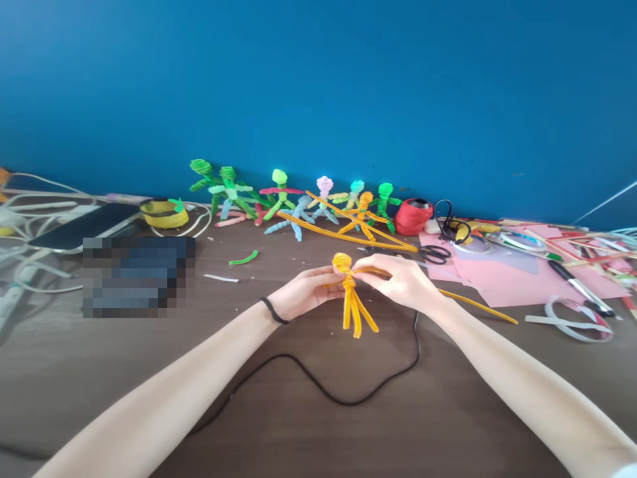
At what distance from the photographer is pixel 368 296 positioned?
0.317 meters

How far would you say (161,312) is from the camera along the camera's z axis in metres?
0.344

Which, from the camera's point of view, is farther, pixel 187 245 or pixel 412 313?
pixel 187 245

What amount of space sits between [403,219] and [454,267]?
159 millimetres

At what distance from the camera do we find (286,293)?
0.258 metres

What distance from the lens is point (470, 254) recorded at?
0.395 meters

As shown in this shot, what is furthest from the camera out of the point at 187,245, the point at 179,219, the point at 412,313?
the point at 179,219

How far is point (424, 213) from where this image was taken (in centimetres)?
38.9

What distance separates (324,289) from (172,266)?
0.791ft

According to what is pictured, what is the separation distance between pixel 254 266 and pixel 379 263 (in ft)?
0.720

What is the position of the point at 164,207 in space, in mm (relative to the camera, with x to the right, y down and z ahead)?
(-282, -78, 441)

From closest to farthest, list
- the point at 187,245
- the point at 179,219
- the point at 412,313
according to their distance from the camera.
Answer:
the point at 412,313 < the point at 187,245 < the point at 179,219

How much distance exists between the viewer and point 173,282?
35.9cm

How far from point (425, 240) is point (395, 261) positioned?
0.794 feet

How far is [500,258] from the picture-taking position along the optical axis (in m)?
0.387

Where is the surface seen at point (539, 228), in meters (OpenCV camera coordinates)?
(0.529, -0.032, 0.440)

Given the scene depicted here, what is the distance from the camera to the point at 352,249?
1.287ft

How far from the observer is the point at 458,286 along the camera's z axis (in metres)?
0.338

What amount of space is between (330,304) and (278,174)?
0.309m

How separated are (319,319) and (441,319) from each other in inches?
6.15

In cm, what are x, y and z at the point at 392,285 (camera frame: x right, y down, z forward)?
(8.8, 7.3, 24.0)

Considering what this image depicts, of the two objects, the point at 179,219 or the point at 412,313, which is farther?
the point at 179,219
